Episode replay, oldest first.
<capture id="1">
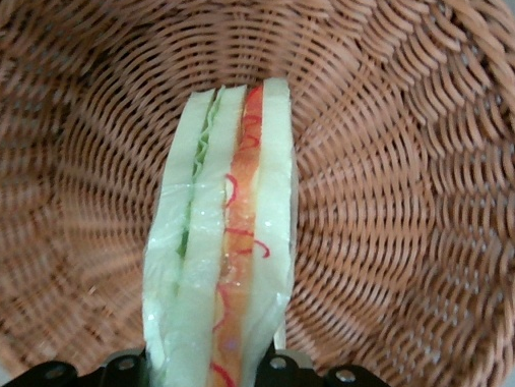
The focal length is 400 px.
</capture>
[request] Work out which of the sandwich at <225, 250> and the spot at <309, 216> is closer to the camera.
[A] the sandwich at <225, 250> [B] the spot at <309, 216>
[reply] [A] the sandwich at <225, 250>
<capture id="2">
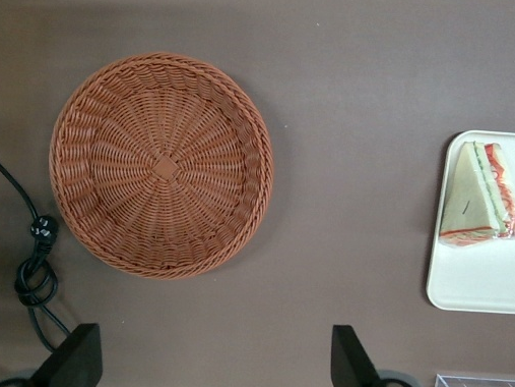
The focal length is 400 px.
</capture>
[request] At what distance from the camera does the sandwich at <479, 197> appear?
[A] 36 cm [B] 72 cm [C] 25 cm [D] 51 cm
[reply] [D] 51 cm
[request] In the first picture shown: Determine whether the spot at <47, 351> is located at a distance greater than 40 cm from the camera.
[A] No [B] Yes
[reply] [A] No
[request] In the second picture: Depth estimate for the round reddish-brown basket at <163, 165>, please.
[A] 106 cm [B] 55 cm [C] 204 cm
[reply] [B] 55 cm
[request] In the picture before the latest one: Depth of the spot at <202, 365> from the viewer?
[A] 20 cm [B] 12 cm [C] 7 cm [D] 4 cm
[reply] [B] 12 cm
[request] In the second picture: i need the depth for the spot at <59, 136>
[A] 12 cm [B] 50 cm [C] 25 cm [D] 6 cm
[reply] [B] 50 cm
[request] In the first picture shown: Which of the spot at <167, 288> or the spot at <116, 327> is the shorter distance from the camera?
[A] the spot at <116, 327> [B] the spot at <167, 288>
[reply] [B] the spot at <167, 288>
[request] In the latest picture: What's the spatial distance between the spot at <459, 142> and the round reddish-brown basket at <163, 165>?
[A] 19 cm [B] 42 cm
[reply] [B] 42 cm
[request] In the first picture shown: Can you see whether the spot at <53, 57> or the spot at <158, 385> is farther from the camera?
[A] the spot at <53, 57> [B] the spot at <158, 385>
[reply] [A] the spot at <53, 57>
